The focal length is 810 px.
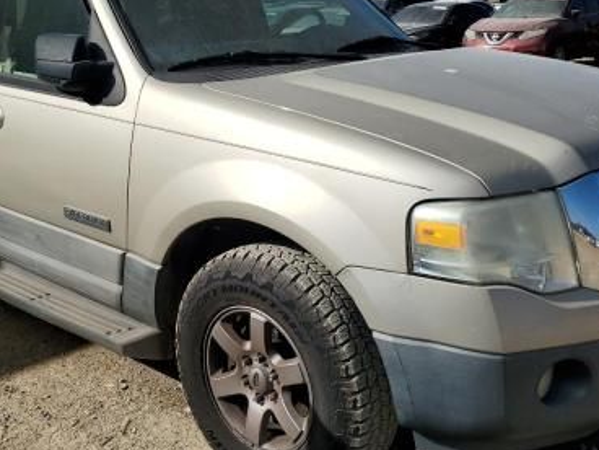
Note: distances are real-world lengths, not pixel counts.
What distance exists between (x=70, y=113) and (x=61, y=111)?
0.21 ft

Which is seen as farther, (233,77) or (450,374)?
(233,77)

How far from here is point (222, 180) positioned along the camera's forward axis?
265cm

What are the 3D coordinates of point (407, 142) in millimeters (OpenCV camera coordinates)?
(321, -245, 2405)

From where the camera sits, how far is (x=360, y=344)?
244 cm

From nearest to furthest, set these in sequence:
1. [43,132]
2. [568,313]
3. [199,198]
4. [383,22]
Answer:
[568,313]
[199,198]
[43,132]
[383,22]

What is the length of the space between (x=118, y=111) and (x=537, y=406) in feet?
5.78

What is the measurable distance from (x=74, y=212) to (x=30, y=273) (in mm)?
519

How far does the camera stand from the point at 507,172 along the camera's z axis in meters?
2.31

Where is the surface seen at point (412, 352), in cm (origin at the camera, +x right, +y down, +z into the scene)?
(32, 36, 234)

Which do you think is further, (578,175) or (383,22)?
(383,22)

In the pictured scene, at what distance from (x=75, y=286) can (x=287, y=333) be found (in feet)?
3.81

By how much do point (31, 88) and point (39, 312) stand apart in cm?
93

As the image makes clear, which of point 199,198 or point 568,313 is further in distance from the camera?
point 199,198

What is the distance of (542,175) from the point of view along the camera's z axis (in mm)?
2333

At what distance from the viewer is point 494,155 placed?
2.36 m

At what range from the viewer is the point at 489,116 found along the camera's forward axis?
2.60m

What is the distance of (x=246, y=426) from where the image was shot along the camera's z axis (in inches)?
111

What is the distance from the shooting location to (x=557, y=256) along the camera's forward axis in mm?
2308

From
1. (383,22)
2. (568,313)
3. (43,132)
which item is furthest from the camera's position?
(383,22)

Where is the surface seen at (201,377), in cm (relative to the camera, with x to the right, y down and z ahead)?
(-35, 54, 289)

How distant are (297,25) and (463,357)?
184 cm

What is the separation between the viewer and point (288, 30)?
349cm
